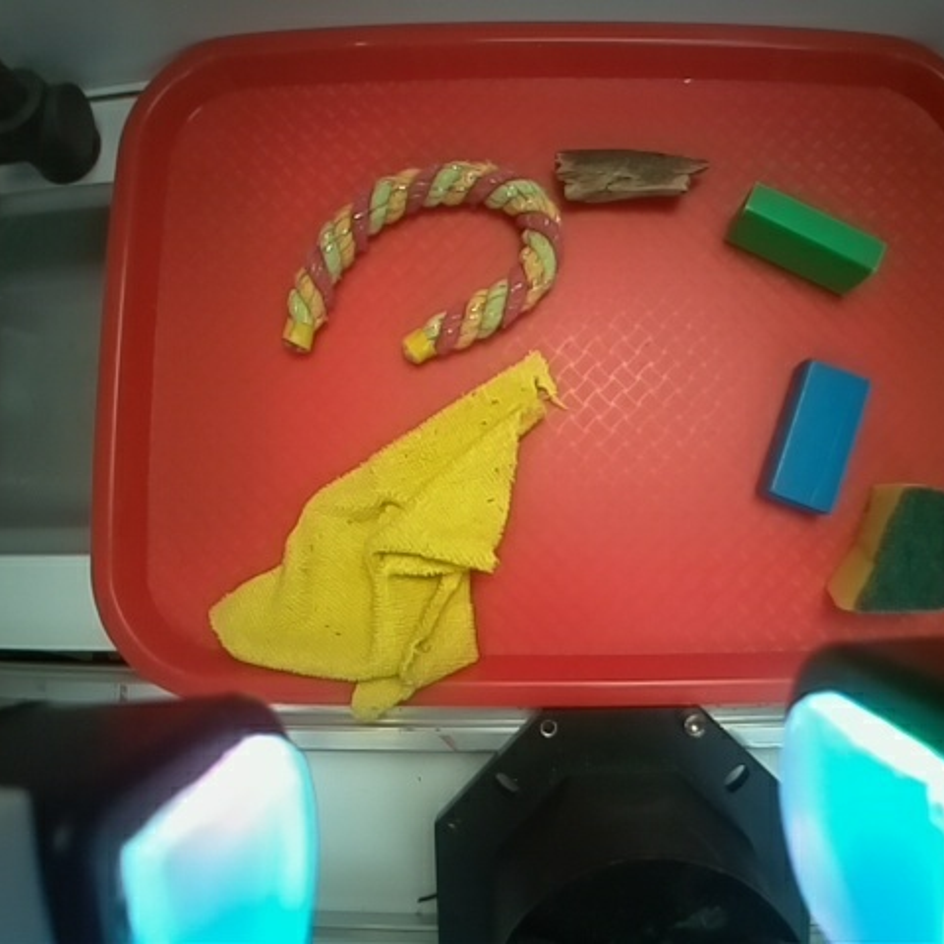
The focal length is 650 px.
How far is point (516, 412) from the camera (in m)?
0.279
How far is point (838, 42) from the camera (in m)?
0.287
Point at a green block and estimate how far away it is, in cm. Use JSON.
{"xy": [807, 236], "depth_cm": 26.9}
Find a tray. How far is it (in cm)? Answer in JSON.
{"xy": [640, 573], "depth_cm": 28.1}
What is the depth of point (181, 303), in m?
0.290
